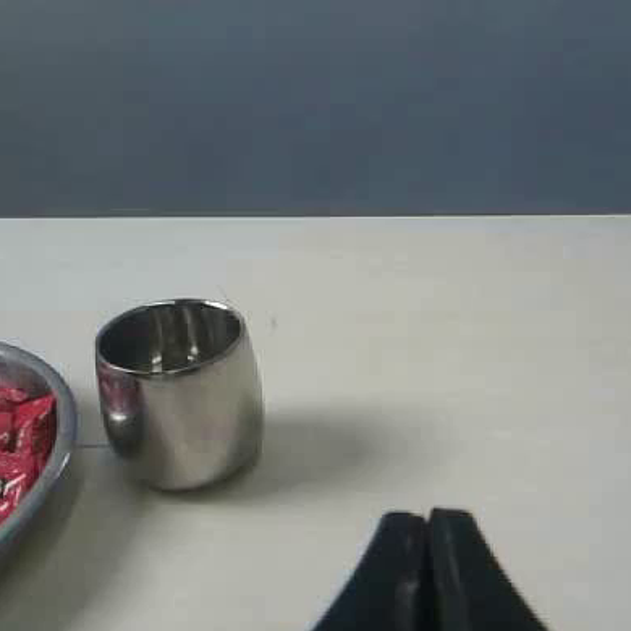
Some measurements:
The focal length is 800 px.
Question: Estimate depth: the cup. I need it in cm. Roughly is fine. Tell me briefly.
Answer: It's roughly 34 cm from the lens.

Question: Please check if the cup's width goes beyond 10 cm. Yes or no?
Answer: no

